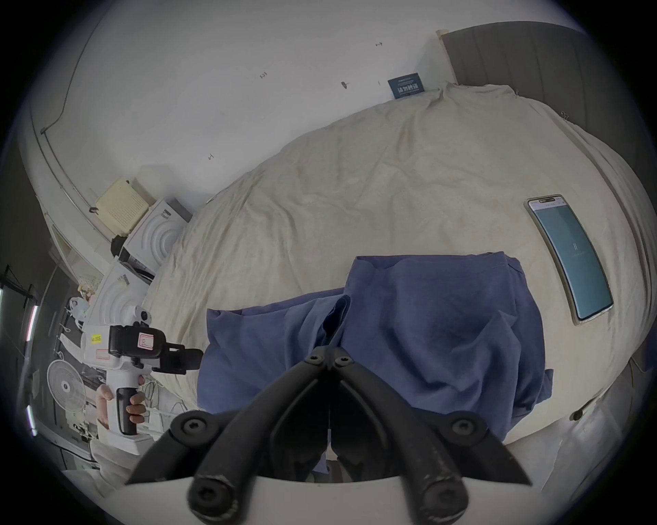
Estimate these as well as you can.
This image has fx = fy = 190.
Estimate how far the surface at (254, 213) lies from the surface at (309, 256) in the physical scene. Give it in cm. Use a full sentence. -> The distance separating the surface at (309, 256) and the surface at (254, 213) is roughly 29.8 cm.
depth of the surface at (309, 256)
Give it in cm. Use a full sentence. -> The surface at (309, 256) is at a depth of 29.3 cm.
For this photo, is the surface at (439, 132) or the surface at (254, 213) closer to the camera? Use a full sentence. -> In the depth comparison of the surface at (439, 132) and the surface at (254, 213), the closer one is the surface at (439, 132).
